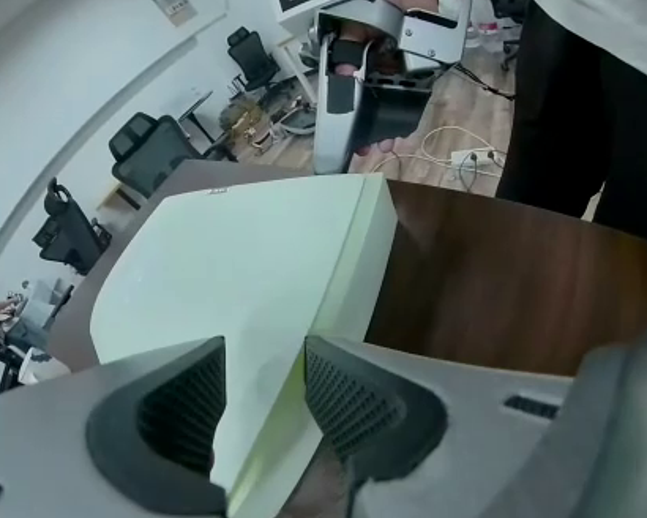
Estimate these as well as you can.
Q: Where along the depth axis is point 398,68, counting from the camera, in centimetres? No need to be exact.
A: That's 15 centimetres.
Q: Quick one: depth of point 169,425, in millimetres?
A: It's 55 millimetres away.
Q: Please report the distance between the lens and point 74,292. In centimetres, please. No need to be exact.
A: Its depth is about 52 centimetres.
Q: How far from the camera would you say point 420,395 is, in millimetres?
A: Somewhere near 60 millimetres.
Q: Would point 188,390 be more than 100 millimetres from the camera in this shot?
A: No.
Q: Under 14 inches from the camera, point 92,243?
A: No.
